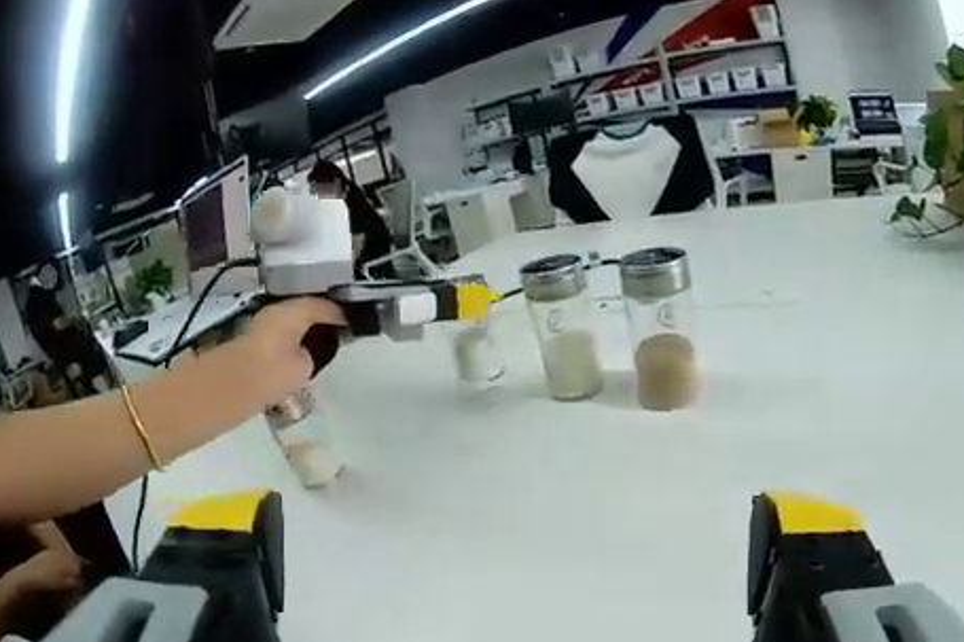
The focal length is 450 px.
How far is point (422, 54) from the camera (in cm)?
525.4
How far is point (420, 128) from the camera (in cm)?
554.1
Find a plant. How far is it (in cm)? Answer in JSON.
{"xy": [814, 115], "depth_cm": 225.5}
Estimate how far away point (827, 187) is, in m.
2.13
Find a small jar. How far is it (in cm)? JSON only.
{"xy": [551, 280], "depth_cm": 36.0}
